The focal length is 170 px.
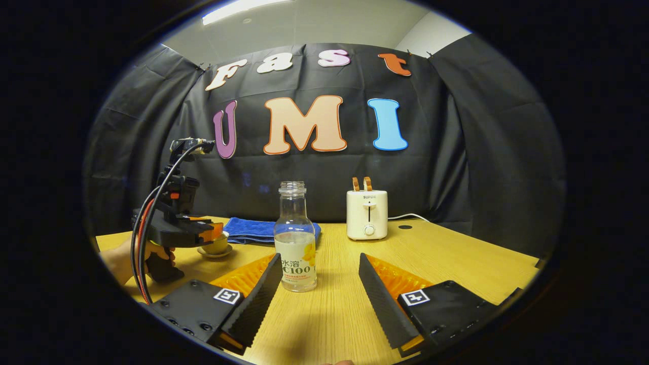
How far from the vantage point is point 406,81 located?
0.640m

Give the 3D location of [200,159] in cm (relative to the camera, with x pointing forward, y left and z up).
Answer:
(72.8, 73.8, 18.0)

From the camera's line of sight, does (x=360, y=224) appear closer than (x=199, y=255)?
No

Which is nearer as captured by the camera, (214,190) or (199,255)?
(199,255)

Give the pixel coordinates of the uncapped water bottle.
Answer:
[295, 238]

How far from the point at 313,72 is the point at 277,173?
25.93 inches

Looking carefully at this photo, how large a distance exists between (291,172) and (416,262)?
60.0 centimetres

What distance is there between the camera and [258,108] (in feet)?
2.214

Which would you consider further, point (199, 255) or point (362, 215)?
point (362, 215)

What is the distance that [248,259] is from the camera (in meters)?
0.326

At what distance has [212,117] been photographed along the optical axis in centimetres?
70.8

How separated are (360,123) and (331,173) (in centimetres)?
28.7

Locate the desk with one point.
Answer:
(456, 258)

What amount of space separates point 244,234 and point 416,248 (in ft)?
1.617

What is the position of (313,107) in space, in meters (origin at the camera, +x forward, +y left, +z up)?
(0.666, 0.058, 0.416)

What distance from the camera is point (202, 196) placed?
2.434ft

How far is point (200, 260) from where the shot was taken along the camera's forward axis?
0.261m

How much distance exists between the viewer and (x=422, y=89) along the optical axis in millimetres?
622

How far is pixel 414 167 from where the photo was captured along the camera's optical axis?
643 mm
